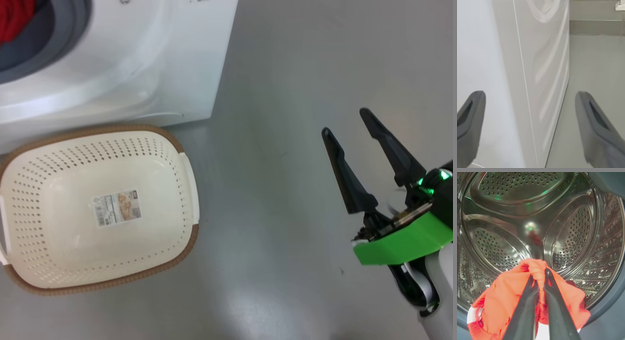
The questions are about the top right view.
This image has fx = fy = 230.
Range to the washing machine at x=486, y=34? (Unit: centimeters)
21.1
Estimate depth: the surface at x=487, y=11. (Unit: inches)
7.7
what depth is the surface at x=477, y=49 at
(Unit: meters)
0.228
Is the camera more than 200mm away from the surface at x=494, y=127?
Yes
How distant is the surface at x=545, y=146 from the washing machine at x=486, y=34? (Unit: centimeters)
31.8
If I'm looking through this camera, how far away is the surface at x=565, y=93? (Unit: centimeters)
67.5
